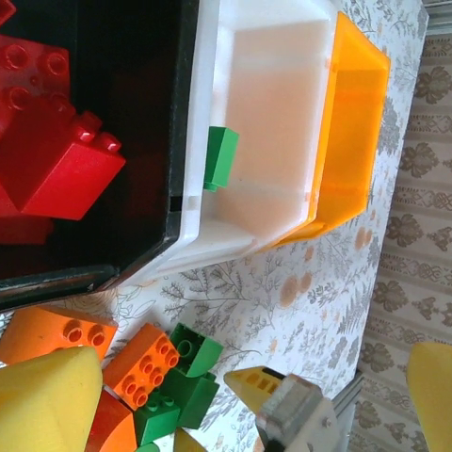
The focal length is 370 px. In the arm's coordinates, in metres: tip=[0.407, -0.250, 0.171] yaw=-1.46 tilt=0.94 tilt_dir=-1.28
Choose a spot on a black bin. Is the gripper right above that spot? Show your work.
Black bin: at (38, 287)
Spot straight below the gripper: (36, 258)
Gap right in the picture ≈ -0.004 m
Gap up in the picture ≈ -0.011 m
Picture right, in the arm's axes = (cos(yaw), sin(yaw)) = (cos(-1.46), sin(-1.46)) = (0.111, -0.994)
Picture up, in the arm's axes = (-sin(yaw), cos(yaw)) = (0.994, 0.111)
Move = gap right * picture right + gap up * picture up = -0.004 * (0.111, -0.994) + (-0.011) * (0.994, 0.111) = (-0.011, 0.003) m
New position = tip + move = (0.407, -0.250) + (-0.011, 0.003) = (0.396, -0.247) m
Distance to move = sqrt((-0.011)^2 + 0.003^2) = 0.011 m
Lined up (within 0.02 m)? 0.011 < 0.02, so yes
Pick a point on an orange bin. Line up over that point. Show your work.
Orange bin: at (356, 123)
Spot straight below the gripper: (36, 258)
Gap right in the picture ≈ 0.288 m
Gap up in the picture ≈ 0.046 m
Picture right, in the arm's axes = (cos(yaw), sin(yaw)) = (cos(-1.46), sin(-1.46)) = (0.111, -0.994)
Picture up, in the arm's axes = (-sin(yaw), cos(yaw)) = (0.994, 0.111)
Move = gap right * picture right + gap up * picture up = 0.288 * (0.111, -0.994) + 0.046 * (0.994, 0.111) = (0.078, -0.281) m
New position = tip + move = (0.407, -0.250) + (0.078, -0.281) = (0.485, -0.531) m
Distance to move = sqrt(0.078^2 + (-0.281)^2) = 0.292 m
Already lined up (within 0.02 m)? 0.292 >= 0.02, so no
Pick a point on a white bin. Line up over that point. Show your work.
White bin: at (271, 104)
Spot straight below the gripper: (36, 258)
Gap right in the picture ≈ 0.168 m
Gap up in the picture ≈ 0.064 m
Picture right, in the arm's axes = (cos(yaw), sin(yaw)) = (cos(-1.46), sin(-1.46)) = (0.111, -0.994)
Picture up, in the arm's axes = (-sin(yaw), cos(yaw)) = (0.994, 0.111)
Move = gap right * picture right + gap up * picture up = 0.168 * (0.111, -0.994) + 0.064 * (0.994, 0.111) = (0.082, -0.160) m
New position = tip + move = (0.407, -0.250) + (0.082, -0.160) = (0.489, -0.410) m
Distance to move = sqrt(0.082^2 + (-0.160)^2) = 0.180 m
Already lined up (within 0.02 m)? 0.180 >= 0.02, so no
